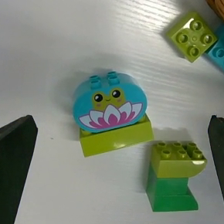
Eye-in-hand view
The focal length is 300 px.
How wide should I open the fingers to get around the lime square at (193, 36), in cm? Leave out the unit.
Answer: 3.2
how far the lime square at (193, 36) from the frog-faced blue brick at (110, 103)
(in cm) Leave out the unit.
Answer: 9.3
